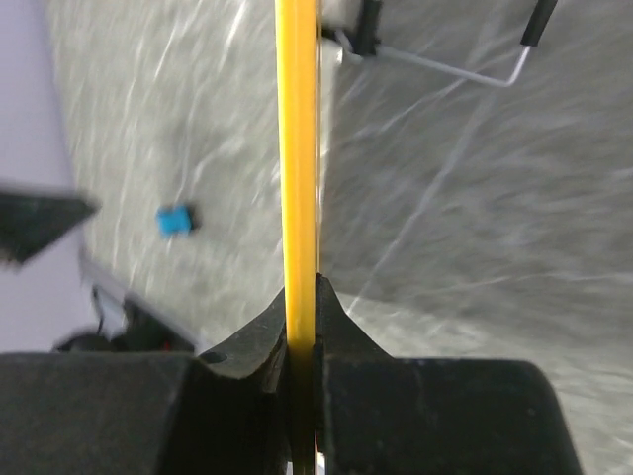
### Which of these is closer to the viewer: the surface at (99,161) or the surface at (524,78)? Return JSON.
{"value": "surface at (524,78)"}

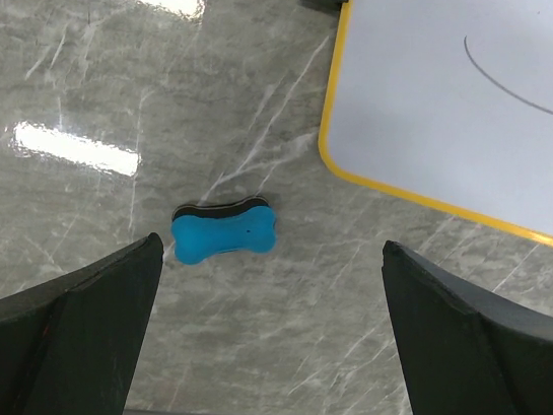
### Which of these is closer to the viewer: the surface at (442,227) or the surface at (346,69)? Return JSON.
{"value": "surface at (346,69)"}

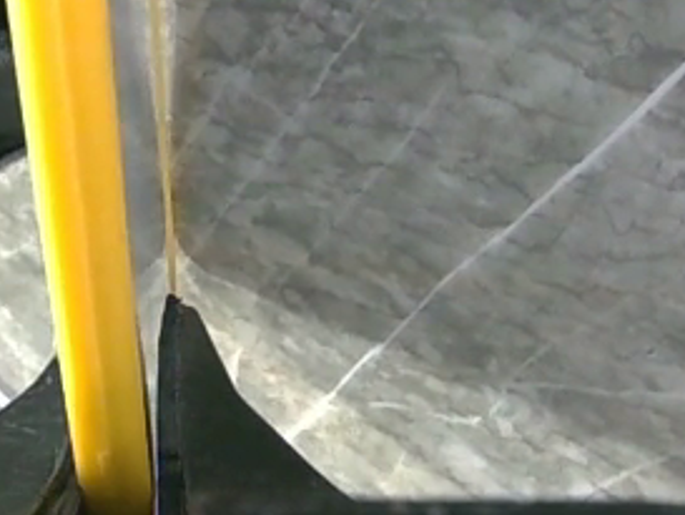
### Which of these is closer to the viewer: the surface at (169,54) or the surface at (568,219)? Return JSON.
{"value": "surface at (568,219)"}

